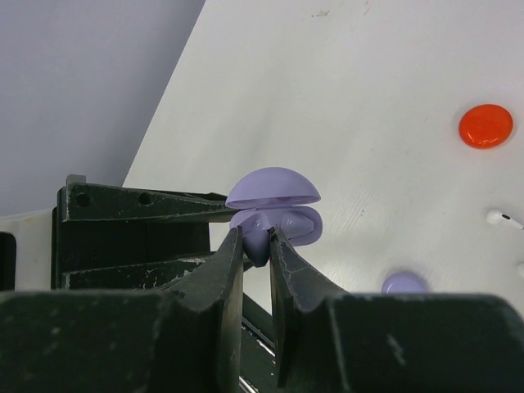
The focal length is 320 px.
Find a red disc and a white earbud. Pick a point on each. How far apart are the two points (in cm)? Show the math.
Red disc: pixel (486, 124), depth ≈ 34.2 cm
White earbud: pixel (495, 217), depth ≈ 33.4 cm
Difference in the image plane ≈ 10.0 cm
Depth difference = 34.2 - 33.4 = 0.8 cm
Straight-line distance = √(difference in the image plane² + depth difference²) = √(10.0² + 0.8²) = 10.0 cm
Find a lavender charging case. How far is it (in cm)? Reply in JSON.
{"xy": [268, 194], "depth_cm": 14.9}
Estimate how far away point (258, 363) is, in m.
0.451
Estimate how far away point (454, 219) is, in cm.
35.8
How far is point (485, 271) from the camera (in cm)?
33.7
